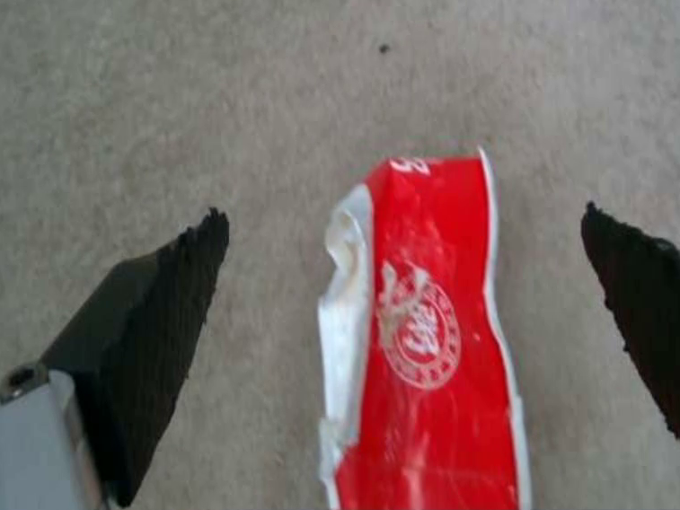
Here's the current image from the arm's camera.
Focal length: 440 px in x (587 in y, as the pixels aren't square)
**Question:** Would you say pixel (191, 183) is behind pixel (131, 398), depth-wise, from the camera's view?
**Answer:** Yep.

**Question:** Find the distance between pixel (314, 465) and the red-white snack wrapper at (431, 345). Answer in a sentence. If something is missing from the image, reply 'NOT_FOUND'.
**Answer:** Pixel (314, 465) and the red-white snack wrapper at (431, 345) are 2.8 inches apart.

**Question:** From this vantage point, how far off is pixel (534, 430)? Answer in a sentence.
**Answer:** Pixel (534, 430) is at a depth of 8.2 inches.

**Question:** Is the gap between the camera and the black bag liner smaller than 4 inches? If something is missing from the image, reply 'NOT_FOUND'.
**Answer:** NOT_FOUND

